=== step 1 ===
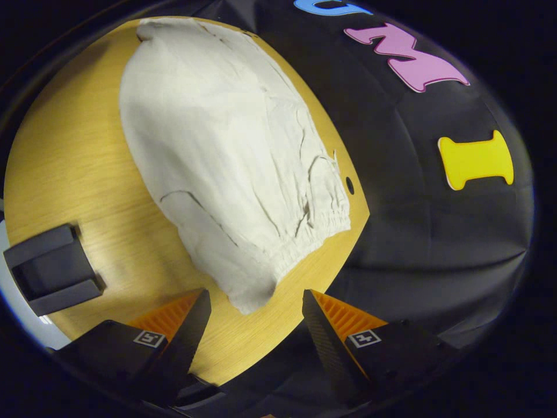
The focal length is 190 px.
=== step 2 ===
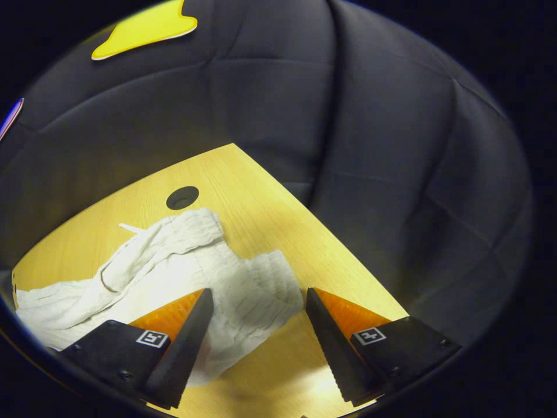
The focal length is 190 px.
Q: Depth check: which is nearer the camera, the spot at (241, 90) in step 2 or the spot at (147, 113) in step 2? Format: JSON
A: {"estimate": "spot at (147, 113) in step 2"}
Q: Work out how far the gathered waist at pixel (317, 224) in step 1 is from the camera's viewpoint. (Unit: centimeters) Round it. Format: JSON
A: {"estimate_cm": 25}
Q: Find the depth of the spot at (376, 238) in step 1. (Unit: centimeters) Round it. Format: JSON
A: {"estimate_cm": 66}
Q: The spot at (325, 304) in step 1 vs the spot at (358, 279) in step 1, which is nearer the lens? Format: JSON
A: {"estimate": "spot at (325, 304) in step 1"}
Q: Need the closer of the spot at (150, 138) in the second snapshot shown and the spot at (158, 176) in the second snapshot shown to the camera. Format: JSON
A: {"estimate": "spot at (150, 138) in the second snapshot shown"}
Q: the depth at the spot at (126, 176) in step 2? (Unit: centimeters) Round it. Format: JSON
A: {"estimate_cm": 31}
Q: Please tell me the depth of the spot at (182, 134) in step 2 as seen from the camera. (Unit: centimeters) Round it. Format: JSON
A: {"estimate_cm": 34}
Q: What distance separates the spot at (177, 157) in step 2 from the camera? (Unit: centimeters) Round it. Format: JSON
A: {"estimate_cm": 38}
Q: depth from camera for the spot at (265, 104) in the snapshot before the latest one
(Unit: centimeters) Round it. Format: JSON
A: {"estimate_cm": 27}
